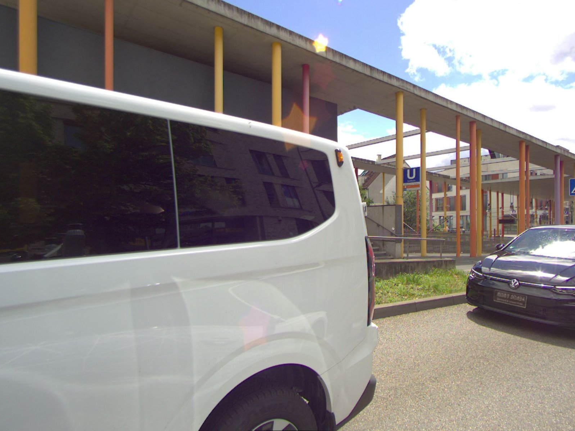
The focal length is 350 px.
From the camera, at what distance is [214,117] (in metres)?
1.46

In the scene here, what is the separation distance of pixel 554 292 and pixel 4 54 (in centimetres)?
589

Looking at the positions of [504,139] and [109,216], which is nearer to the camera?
[109,216]

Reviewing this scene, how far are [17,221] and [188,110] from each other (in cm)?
70

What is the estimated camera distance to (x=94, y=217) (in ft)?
4.07

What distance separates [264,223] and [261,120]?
1.62 feet

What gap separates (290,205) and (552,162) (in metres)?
28.8

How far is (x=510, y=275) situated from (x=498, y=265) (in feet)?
0.66

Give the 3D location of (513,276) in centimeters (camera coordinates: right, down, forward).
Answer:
(316, 81, 493)

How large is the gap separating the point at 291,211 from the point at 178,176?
71 centimetres

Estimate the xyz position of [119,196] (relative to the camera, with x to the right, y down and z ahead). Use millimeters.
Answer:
(-625, -67, 1320)

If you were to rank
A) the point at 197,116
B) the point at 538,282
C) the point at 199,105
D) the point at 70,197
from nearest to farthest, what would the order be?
the point at 70,197 < the point at 199,105 < the point at 197,116 < the point at 538,282

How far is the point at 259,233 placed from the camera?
1.67 meters

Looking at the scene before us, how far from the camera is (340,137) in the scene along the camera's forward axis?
2129 mm

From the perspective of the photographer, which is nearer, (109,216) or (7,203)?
(7,203)

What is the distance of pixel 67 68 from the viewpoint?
1.26 metres

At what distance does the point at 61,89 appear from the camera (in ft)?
4.18

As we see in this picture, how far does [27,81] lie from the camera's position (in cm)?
123

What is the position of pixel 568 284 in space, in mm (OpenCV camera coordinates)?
(3788, 902, 4744)

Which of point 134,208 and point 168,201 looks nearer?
point 134,208

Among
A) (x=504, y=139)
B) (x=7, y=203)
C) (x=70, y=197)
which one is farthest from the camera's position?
(x=504, y=139)

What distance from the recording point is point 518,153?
2056 centimetres

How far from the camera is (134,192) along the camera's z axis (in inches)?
53.6
